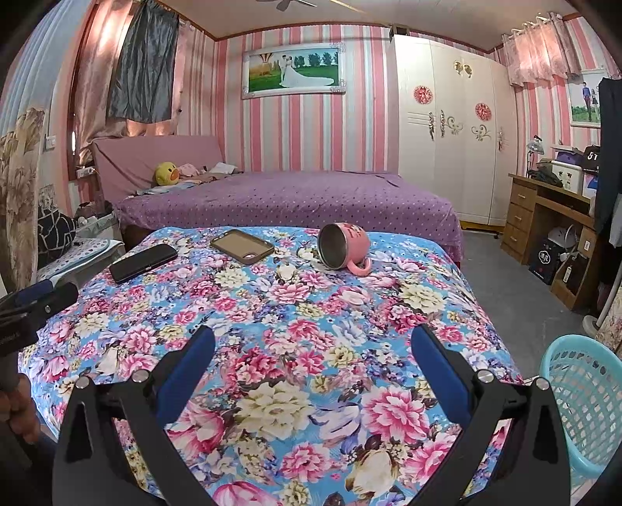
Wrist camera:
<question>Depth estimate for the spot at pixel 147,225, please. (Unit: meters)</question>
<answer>roughly 1.182 m</answer>
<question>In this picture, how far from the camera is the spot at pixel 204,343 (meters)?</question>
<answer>roughly 0.100 m</answer>
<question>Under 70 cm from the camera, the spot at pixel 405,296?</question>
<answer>yes</answer>
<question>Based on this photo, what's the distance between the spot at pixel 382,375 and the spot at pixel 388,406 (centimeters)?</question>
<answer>roughly 3.4 cm</answer>
